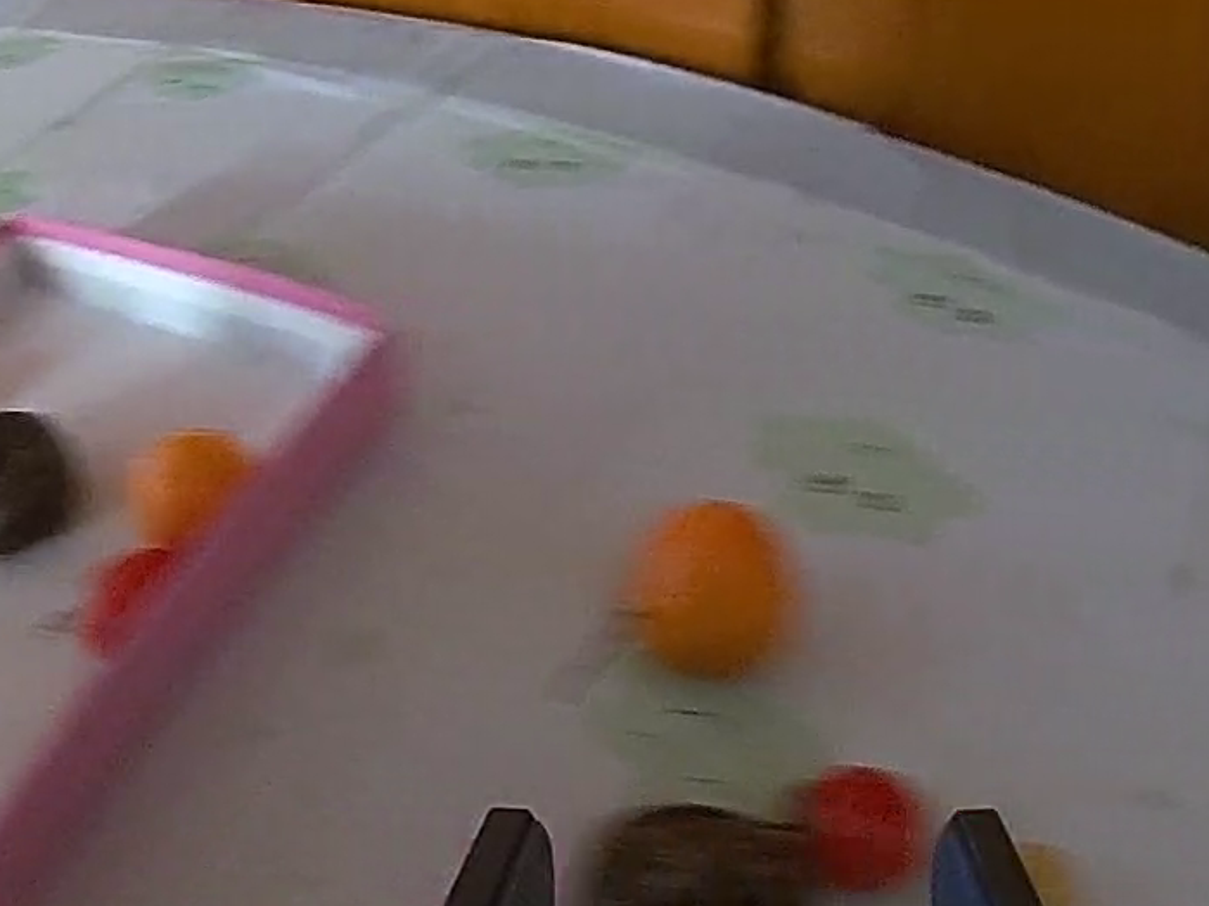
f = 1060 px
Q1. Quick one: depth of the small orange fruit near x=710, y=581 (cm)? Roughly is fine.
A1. Around 24 centimeters.

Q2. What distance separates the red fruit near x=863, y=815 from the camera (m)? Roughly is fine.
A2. The red fruit near x=863, y=815 sits about 0.22 meters away.

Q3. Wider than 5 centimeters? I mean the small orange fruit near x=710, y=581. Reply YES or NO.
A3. NO

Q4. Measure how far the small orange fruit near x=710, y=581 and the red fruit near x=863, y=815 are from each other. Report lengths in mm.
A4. That's roughly 62 millimeters.

